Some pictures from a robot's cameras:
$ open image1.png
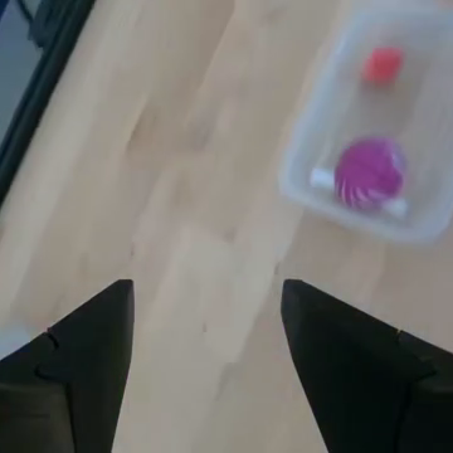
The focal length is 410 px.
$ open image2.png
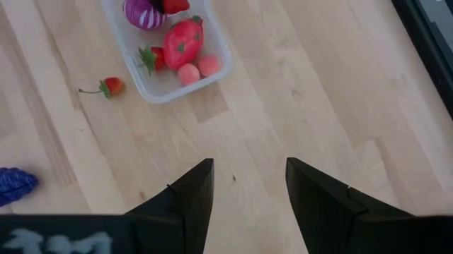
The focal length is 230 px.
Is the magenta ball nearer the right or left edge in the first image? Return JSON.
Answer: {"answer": "right"}
